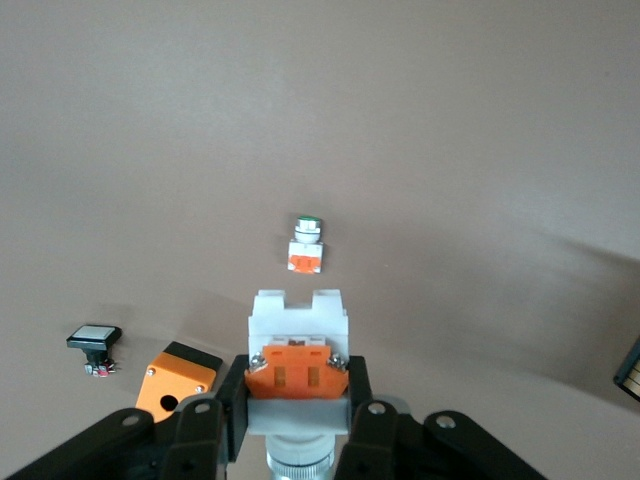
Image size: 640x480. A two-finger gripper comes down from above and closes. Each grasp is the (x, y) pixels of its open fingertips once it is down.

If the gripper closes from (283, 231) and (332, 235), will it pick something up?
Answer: Yes

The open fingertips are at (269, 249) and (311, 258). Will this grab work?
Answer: No

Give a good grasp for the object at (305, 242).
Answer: [[283, 240], [331, 244]]

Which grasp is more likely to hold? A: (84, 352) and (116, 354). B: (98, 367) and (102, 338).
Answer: A

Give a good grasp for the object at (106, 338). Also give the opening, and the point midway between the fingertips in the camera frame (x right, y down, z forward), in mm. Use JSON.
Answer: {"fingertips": [[96, 321], [100, 379]], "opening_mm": 79, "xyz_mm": [-284, 135, 486]}

